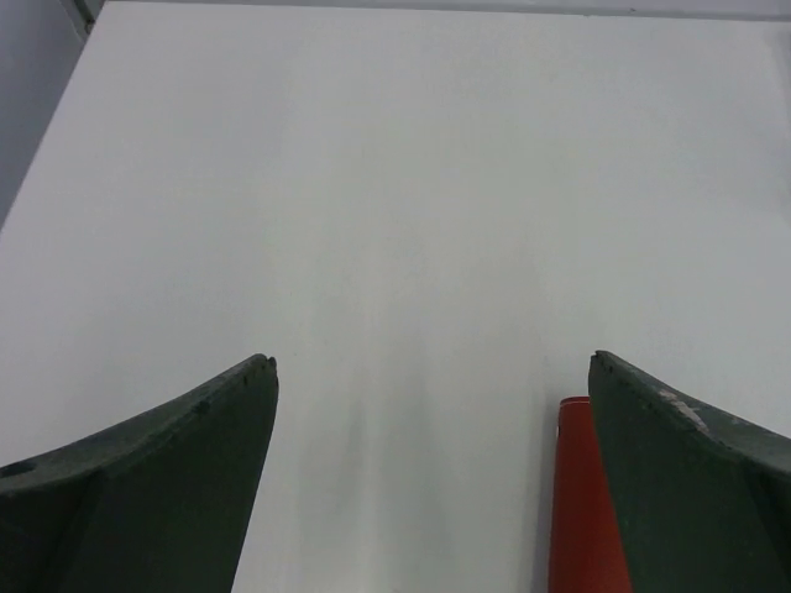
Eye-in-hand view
What lateral correction lines the TCP up with the red cover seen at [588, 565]? Reply in plain English. -> Centering the tool tip on the red cover calls for a sideways translation of 6.4 centimetres to the right.
distance camera the red cover
Reply in plain English. -> The picture puts the red cover at a depth of 21.9 centimetres.
